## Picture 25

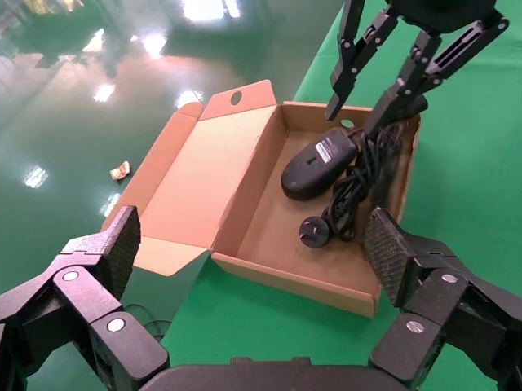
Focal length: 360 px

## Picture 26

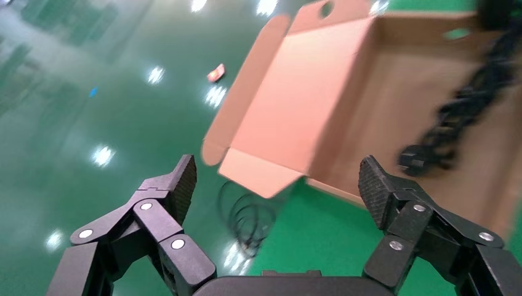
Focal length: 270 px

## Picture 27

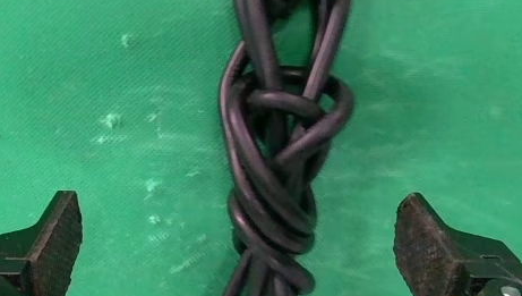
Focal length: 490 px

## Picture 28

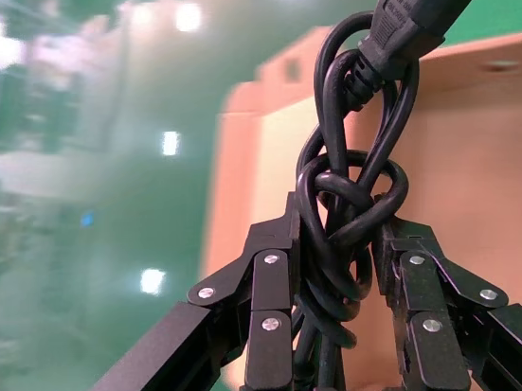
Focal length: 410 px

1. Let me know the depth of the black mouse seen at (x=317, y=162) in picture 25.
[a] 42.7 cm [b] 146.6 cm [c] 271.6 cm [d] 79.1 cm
a
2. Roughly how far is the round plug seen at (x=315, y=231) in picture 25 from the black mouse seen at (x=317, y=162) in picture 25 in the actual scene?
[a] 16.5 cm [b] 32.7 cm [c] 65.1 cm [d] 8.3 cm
d
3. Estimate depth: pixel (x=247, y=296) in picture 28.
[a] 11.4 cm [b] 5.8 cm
a
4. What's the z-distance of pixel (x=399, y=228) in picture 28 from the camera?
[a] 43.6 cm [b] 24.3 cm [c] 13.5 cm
c
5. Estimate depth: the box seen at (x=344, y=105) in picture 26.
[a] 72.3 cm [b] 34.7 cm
b
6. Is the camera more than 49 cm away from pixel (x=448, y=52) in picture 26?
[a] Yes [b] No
b
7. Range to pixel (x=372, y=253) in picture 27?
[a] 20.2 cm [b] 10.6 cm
a
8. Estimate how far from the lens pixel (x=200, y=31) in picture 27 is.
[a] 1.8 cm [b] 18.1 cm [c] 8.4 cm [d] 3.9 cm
b
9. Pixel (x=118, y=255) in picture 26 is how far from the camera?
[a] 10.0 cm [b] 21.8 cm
a
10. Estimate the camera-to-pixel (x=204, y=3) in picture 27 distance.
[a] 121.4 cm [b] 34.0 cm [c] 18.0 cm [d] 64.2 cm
c
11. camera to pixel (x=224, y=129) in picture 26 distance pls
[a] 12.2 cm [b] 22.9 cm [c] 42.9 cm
c
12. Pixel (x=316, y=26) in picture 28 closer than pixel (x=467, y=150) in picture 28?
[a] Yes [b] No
b
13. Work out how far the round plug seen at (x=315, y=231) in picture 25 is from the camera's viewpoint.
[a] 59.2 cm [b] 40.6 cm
b
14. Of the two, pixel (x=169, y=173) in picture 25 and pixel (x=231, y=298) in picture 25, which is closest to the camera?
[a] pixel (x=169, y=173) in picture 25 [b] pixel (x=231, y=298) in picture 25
b
